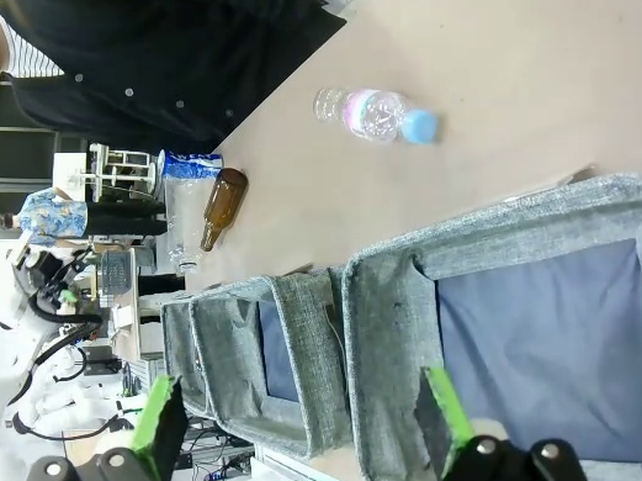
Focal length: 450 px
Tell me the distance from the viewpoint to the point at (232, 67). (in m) 0.789
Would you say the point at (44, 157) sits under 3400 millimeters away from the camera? no
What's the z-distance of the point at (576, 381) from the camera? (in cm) 28.7
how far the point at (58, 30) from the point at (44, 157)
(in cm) 562.1
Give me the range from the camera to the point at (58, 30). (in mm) 574
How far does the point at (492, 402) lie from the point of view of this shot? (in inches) 13.9
